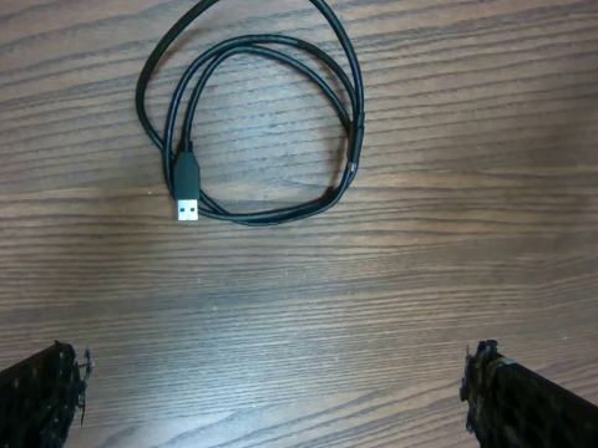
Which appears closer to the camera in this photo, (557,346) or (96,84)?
(96,84)

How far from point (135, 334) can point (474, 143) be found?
0.270 m

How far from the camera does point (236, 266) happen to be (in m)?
0.272

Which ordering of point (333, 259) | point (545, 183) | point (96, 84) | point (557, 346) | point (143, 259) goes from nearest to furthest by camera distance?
point (96, 84)
point (143, 259)
point (333, 259)
point (545, 183)
point (557, 346)

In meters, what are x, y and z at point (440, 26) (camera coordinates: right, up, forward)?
(0.095, 0.133, 0.275)

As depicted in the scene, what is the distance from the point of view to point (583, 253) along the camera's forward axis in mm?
333

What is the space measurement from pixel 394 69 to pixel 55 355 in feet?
0.846

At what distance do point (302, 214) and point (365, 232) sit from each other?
51 mm

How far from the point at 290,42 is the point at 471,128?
0.142 meters

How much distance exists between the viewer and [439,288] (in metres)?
0.309

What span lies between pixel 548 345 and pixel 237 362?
0.257m

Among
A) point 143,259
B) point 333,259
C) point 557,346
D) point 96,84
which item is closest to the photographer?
point 96,84

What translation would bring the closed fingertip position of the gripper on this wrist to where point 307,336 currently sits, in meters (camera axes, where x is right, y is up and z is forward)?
(0.011, -0.047, 0.197)

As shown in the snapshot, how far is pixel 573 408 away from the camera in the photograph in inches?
2.70

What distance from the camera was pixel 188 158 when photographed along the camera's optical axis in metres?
0.239

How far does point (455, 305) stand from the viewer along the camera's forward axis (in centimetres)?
31.5

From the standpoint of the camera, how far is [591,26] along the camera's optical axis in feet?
0.986

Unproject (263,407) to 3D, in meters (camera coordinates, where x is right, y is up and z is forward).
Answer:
(-0.026, -0.135, 0.294)

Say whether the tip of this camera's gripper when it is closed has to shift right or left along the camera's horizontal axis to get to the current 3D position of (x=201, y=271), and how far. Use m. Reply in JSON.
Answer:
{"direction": "left", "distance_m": 0.060}

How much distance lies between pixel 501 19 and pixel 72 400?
32.8 centimetres

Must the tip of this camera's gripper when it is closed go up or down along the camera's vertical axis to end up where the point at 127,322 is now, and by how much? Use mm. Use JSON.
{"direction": "down", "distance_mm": 32}

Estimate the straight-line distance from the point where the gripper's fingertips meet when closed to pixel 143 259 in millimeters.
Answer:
188

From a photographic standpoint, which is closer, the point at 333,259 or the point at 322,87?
the point at 322,87

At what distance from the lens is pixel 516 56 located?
0.291 metres

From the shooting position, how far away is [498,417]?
0.286 ft

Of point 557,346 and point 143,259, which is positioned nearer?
point 143,259

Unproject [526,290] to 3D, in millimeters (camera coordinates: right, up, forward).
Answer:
(180, -53, 327)
